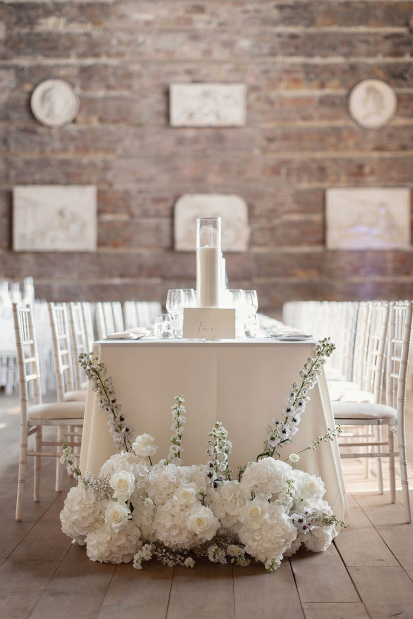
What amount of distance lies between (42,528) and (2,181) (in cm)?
580

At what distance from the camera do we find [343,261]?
24.8ft

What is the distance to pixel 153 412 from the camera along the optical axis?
2323 millimetres

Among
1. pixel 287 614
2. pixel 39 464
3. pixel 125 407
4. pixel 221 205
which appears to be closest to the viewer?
pixel 287 614

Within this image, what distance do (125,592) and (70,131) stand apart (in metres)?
6.48

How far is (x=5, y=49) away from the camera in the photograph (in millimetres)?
7498

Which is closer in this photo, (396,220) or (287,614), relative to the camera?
(287,614)

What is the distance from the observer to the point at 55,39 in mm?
7528

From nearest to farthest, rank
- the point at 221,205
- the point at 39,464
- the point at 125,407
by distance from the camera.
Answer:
the point at 125,407, the point at 39,464, the point at 221,205

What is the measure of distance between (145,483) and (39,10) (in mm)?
7023

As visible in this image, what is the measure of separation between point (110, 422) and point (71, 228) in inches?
219

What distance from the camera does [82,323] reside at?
12.2ft

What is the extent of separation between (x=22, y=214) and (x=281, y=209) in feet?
10.1

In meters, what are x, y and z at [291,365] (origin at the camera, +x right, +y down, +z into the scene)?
(0.32, 0.21, 2.34)

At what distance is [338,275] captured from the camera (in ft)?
24.8

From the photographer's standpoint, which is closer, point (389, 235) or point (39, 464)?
point (39, 464)

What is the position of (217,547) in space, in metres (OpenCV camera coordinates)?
(0.04, 0.79, 2.12)

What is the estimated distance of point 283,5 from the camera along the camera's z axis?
750 centimetres

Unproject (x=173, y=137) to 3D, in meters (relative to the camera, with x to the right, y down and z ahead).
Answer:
(-0.39, -2.04, 7.46)

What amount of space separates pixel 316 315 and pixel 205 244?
9.88ft

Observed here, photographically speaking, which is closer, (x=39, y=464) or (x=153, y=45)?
(x=39, y=464)

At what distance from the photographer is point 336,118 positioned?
7.52m

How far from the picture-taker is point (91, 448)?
91.5 inches
